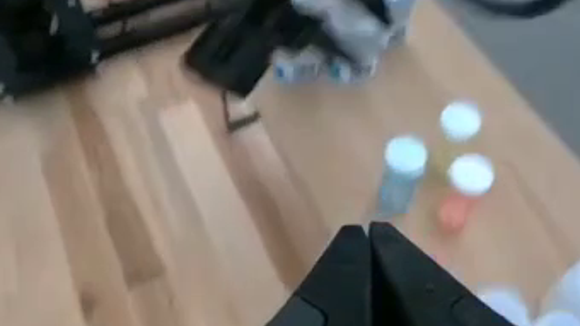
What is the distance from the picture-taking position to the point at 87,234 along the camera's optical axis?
55.5 centimetres

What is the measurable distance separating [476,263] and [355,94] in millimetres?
165

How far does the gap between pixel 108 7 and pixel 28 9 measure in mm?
131

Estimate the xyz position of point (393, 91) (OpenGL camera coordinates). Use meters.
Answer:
(0.085, 0.059, -0.454)

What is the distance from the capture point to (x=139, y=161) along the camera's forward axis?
601 mm

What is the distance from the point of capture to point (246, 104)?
0.639m

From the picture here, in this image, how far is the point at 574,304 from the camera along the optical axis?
32.0cm

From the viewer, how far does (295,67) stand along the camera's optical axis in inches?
17.75

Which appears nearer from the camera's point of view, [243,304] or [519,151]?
[519,151]

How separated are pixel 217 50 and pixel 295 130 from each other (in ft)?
0.475

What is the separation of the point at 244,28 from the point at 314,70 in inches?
6.49

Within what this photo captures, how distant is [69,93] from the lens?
25.75 inches

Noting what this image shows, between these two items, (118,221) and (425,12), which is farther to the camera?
(118,221)

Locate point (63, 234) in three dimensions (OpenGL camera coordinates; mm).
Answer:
(-223, -71, -555)

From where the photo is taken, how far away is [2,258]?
1.783 ft

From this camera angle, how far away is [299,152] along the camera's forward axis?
16.71 inches

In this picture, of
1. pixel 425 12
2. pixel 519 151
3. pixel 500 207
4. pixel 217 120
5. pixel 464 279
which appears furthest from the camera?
pixel 217 120

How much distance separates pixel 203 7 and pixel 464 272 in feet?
1.646

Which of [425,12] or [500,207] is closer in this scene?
[500,207]

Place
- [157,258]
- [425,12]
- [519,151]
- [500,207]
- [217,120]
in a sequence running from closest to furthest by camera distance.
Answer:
[500,207] → [519,151] → [425,12] → [157,258] → [217,120]

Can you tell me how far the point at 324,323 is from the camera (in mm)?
67

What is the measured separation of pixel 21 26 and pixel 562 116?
4.925 feet

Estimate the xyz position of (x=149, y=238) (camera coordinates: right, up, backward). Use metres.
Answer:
(-0.138, -0.074, -0.552)
